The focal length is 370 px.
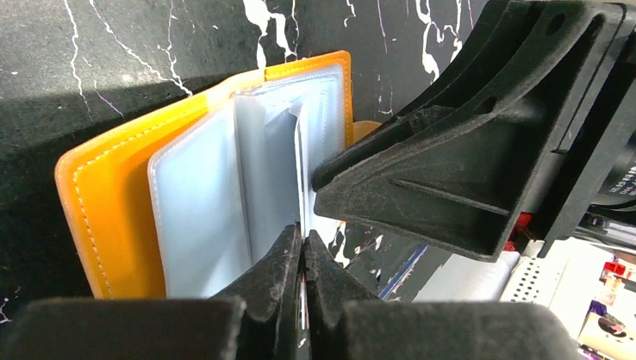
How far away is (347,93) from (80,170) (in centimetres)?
13.8

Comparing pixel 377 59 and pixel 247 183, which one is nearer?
pixel 247 183

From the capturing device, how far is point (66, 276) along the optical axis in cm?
12.2

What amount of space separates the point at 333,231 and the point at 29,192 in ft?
0.495

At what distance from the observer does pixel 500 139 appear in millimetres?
147

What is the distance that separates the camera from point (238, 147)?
154mm

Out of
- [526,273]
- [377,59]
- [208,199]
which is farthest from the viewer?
[526,273]

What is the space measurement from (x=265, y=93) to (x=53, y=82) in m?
0.073

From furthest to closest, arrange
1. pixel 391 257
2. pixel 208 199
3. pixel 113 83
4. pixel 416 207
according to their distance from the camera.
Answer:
pixel 391 257
pixel 416 207
pixel 208 199
pixel 113 83

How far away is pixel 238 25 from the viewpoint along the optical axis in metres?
0.147

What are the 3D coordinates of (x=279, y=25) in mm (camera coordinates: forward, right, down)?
(162, -17, -67)

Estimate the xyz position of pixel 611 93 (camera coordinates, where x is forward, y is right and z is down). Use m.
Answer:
(0.131, 0.101, -0.030)

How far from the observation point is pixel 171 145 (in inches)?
4.72

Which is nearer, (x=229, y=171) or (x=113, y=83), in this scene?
(x=113, y=83)

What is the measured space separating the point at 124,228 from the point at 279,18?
0.107m

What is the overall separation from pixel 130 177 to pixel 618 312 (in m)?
3.317

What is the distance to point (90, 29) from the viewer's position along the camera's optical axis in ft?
0.358

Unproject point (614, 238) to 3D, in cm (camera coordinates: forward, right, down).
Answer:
(63.4, 49.9, 10.0)

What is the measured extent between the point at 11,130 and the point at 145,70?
43 millimetres

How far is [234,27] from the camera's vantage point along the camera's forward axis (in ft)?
0.480

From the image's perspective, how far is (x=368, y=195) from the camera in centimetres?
16.0

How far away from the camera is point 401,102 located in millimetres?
258

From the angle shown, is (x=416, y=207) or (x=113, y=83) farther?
(x=416, y=207)
